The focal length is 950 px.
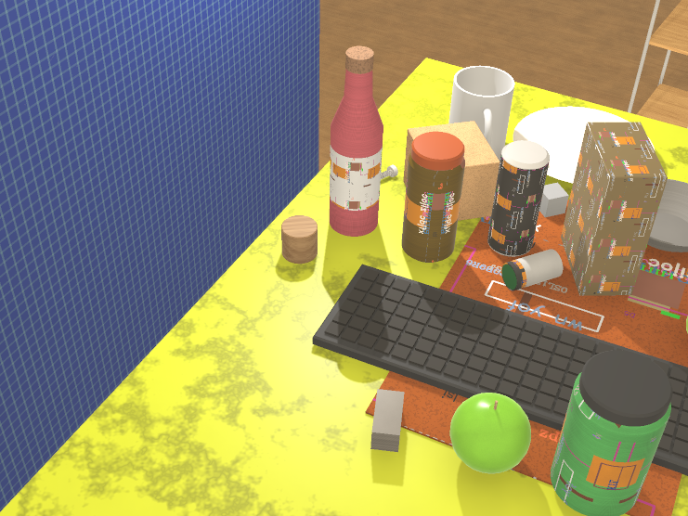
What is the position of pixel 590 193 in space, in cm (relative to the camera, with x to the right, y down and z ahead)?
(26.6, -7.0, 102.2)

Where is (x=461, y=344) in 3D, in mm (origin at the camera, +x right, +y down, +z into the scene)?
(123, 90, 986)

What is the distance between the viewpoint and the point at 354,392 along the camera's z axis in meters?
0.956

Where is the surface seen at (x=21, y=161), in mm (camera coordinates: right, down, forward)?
(-344, -104, 1008)

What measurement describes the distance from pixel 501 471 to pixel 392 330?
20.5 centimetres

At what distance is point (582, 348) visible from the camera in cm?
98.6

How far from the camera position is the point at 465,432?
0.849m

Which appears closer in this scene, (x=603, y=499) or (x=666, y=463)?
(x=603, y=499)

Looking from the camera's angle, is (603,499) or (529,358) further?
(529,358)

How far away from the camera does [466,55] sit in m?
2.836

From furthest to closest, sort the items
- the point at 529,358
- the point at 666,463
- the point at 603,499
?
the point at 529,358, the point at 666,463, the point at 603,499

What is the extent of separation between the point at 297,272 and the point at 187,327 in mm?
148

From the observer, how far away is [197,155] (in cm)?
133.1

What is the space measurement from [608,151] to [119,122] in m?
0.571

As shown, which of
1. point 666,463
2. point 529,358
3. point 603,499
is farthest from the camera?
point 529,358

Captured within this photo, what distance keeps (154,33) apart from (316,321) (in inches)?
16.26

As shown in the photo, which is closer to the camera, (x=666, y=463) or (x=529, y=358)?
(x=666, y=463)

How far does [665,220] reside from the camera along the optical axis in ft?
3.830

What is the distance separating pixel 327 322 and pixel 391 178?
0.292 m

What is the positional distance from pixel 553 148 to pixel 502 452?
566mm

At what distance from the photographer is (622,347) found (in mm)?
992

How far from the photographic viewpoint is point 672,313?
1.049 m

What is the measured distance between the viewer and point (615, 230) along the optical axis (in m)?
1.005
